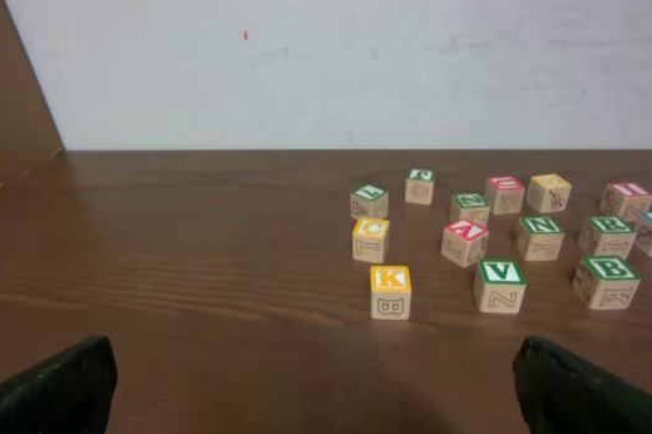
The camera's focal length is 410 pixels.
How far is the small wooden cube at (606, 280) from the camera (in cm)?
31.7
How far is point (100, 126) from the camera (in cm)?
66.6
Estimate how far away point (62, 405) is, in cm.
8.0
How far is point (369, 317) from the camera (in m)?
0.325
